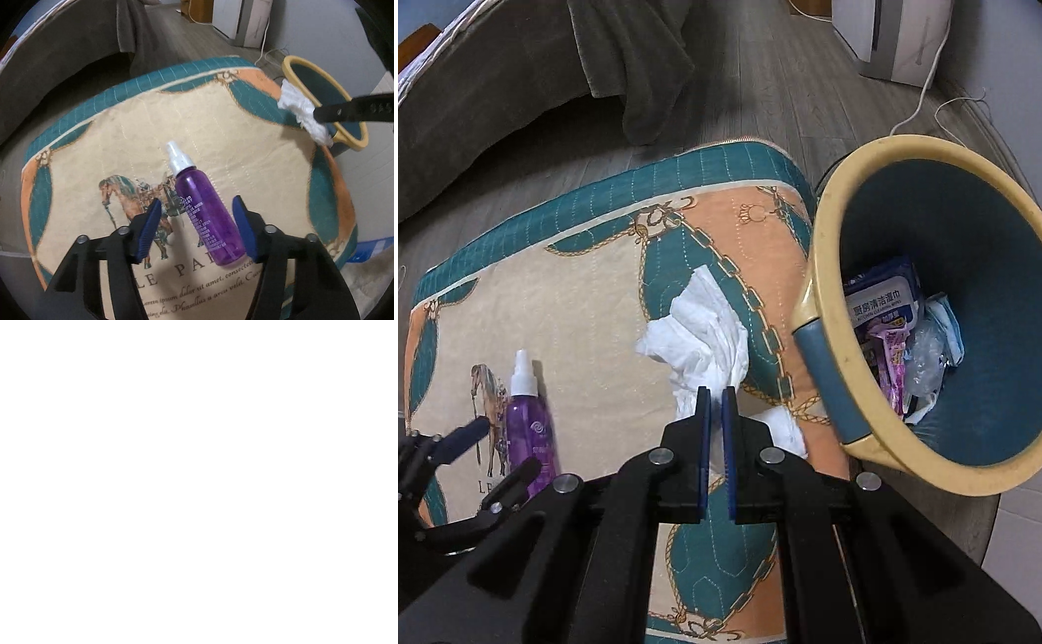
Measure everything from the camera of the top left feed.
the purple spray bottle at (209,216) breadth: 31 mm
